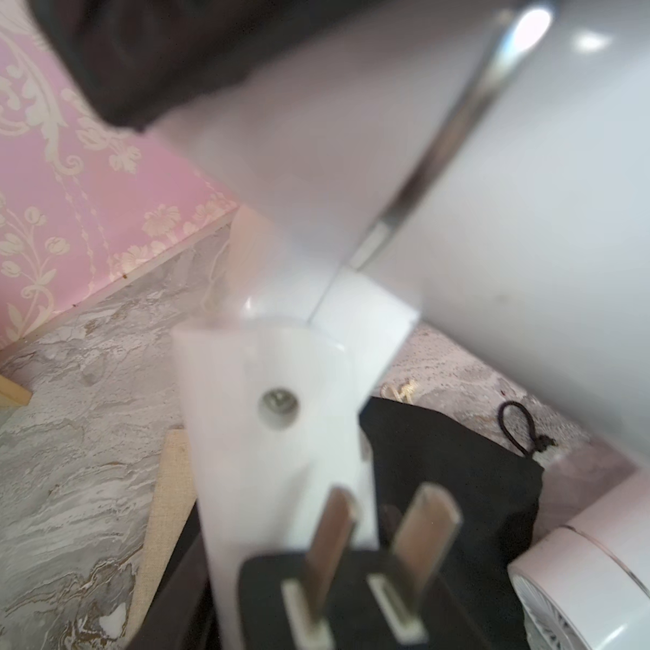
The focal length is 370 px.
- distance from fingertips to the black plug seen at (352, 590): 0.039 meters.
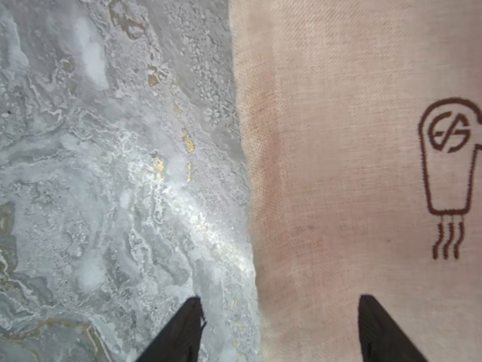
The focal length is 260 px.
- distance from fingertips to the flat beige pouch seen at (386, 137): 0.088 meters.
